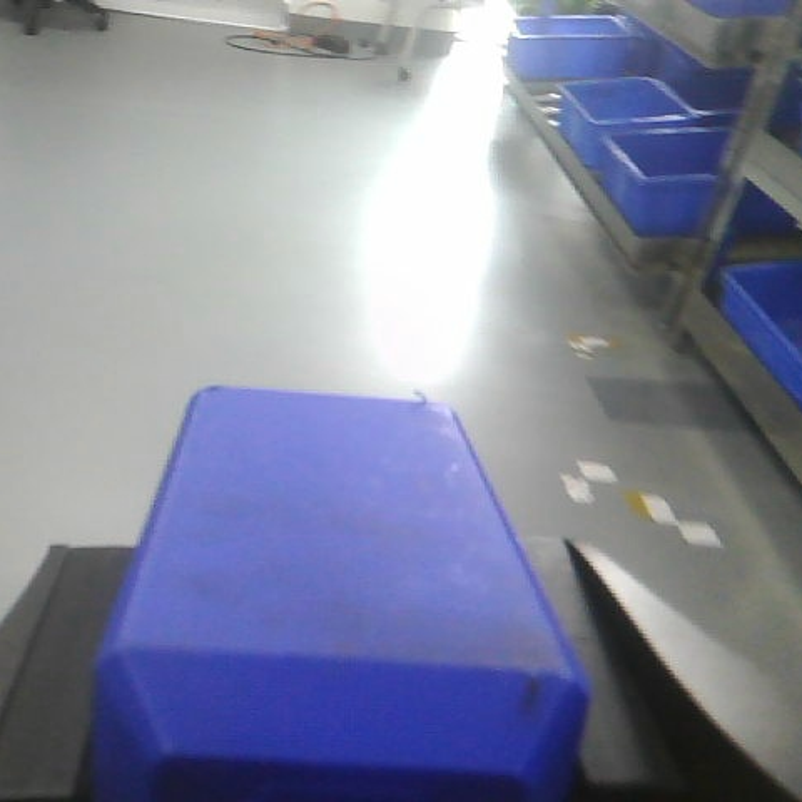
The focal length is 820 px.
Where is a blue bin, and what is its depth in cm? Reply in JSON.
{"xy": [335, 630], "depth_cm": 7.5}
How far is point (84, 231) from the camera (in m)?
2.33
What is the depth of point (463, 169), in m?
3.05
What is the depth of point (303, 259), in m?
2.35
